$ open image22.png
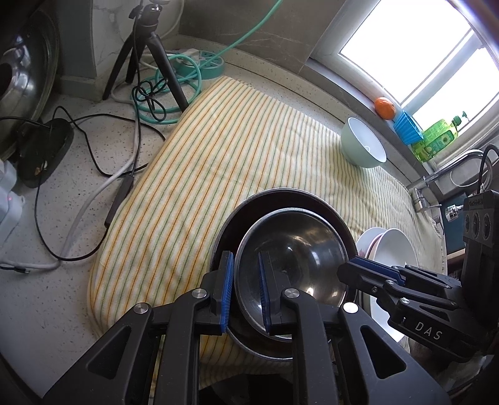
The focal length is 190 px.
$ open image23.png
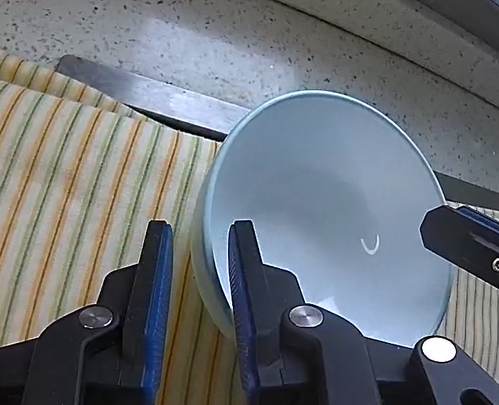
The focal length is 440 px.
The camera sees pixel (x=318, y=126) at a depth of 6.3 in.
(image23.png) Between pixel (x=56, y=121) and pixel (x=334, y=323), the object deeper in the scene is pixel (x=56, y=121).
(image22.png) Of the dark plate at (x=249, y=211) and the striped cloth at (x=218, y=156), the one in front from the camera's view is the dark plate.
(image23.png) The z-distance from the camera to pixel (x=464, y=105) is 13.8 in.
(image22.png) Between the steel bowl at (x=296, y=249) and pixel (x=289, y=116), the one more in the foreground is the steel bowl at (x=296, y=249).
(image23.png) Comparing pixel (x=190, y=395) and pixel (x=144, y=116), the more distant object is pixel (x=144, y=116).
